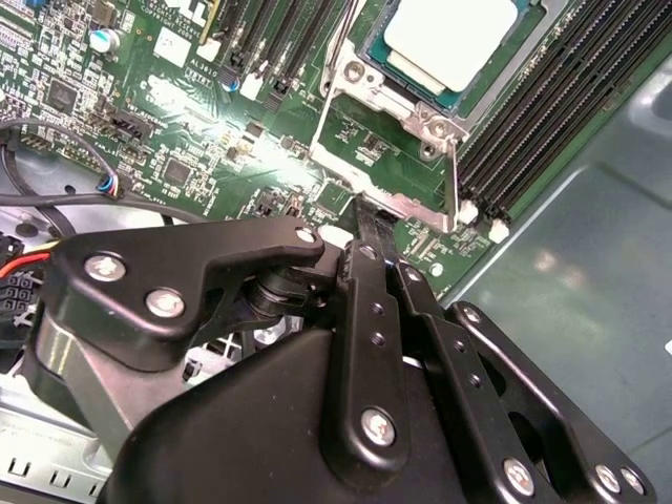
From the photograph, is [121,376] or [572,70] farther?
[572,70]

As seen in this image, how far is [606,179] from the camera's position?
18.2 centimetres

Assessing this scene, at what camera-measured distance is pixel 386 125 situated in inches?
7.67

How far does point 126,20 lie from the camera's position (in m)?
0.172

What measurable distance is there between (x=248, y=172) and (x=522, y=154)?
134 mm

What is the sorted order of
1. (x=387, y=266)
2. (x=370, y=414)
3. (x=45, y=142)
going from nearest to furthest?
(x=370, y=414) → (x=387, y=266) → (x=45, y=142)

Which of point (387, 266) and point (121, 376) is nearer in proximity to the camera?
point (121, 376)

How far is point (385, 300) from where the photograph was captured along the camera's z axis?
10.1 centimetres

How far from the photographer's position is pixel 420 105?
0.611 ft

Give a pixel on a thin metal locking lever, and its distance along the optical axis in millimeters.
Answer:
[454, 179], 195 millimeters

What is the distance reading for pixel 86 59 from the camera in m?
0.179

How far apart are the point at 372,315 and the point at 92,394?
0.176 ft

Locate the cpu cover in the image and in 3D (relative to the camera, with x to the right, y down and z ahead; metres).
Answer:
(520, 47), at (0.080, -0.087, 0.177)

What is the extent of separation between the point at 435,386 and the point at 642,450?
0.085 metres

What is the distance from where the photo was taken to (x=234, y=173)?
0.207 metres

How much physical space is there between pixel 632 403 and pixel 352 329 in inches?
4.26

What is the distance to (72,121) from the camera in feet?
0.633

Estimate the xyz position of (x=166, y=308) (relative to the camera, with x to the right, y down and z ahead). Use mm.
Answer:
(-27, 10, 68)

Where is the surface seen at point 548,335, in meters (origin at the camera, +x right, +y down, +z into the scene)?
(0.089, 0.036, 0.172)
